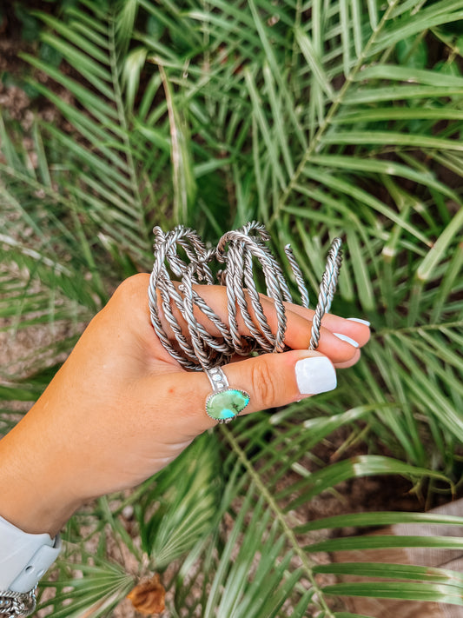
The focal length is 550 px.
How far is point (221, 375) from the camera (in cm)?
18.1
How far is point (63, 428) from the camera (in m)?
0.194
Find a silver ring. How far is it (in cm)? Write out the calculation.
Pixel: (224, 397)
Edges: (213, 368), (232, 420)
Apparent span = sqrt((232 - 213)^2 + (420 - 368)^2) = 55 px
True span ≈ 1.8 cm
Distance from the camera = focal length * true span / apparent span = 550 * 1.8 / 55 = 18.0 cm
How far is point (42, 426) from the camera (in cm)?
19.7
